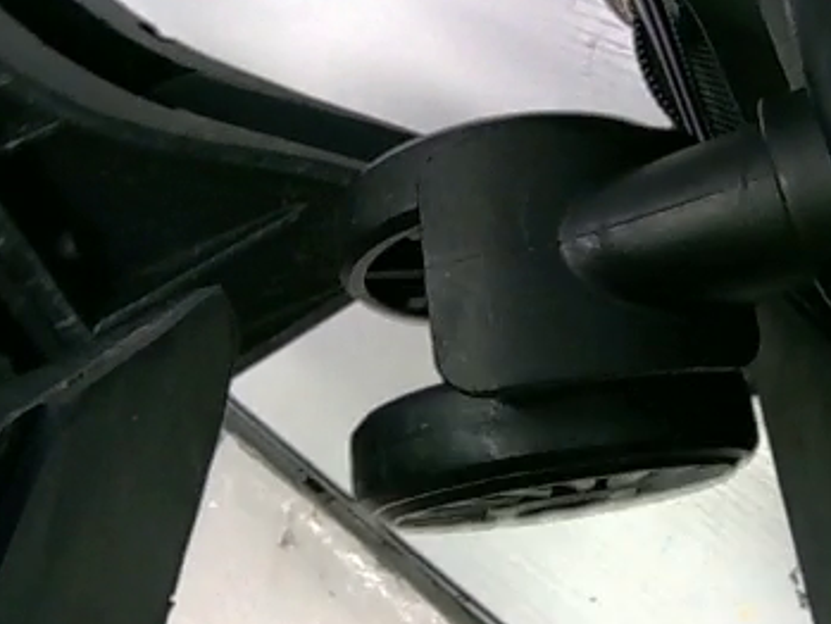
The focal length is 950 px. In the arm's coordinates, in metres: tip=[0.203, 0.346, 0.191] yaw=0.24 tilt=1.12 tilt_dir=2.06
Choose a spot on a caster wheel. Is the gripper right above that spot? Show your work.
Caster wheel: pixel (555, 451)
Spot straight below the gripper: (751, 328)
Gap right in the image: about 0.025 m, after correcting for the viewing angle (in raw pixels, the point is left of the landing spot)
Gap up in the image: about -0.020 m
Image right, in the arm's axes = (cos(yaw), sin(yaw)) = (cos(0.24), sin(0.24)) = (0.971, 0.238)
Image up, in the arm's axes = (-sin(yaw), cos(yaw)) = (-0.238, 0.971)
Move = gap right * image right + gap up * image up = 0.025 * (0.971, 0.238) + (-0.020) * (-0.238, 0.971) = (0.029, -0.013) m
Goal = tip + move = (0.203, 0.346) + (0.029, -0.013) = (0.232, 0.333) m
Length of the move = sqrt(0.029^2 + (-0.013)^2) = 0.032 m
Lined up (within 0.02 m)? 0.032 >= 0.02, so no
